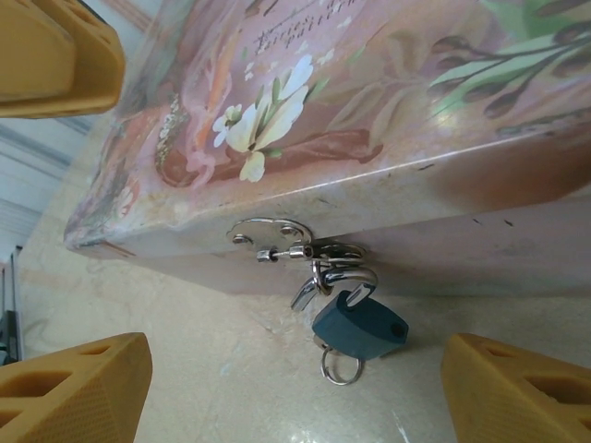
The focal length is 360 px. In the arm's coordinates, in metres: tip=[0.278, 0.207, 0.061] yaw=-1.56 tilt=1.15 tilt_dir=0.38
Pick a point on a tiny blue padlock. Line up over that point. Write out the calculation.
Tiny blue padlock: pixel (360, 325)
Spot straight below the gripper: (386, 374)
Offset right in the picture ≈ 0.008 m, ignoring height (the point only appears left of the landing spot because of the viewpoint)
Offset up in the picture ≈ 0.010 m
Picture right, in the arm's axes = (cos(yaw), sin(yaw)) = (cos(-1.56), sin(-1.56)) = (0.011, -1.000)
Picture up, in the arm's axes = (-sin(yaw), cos(yaw)) = (1.000, 0.011)
Move = offset right · picture right + offset up · picture up = 0.008 · (0.011, -1.000) + 0.010 · (1.000, 0.011) = (0.010, -0.008) m
Target = tip + move = (0.278, 0.207) + (0.010, -0.008) = (0.288, 0.199) m
Distance to move = √(0.010² + (-0.008)²) = 0.013 m
Lined up before the move (within 0.02 m)? 0.013 < 0.02, so yes
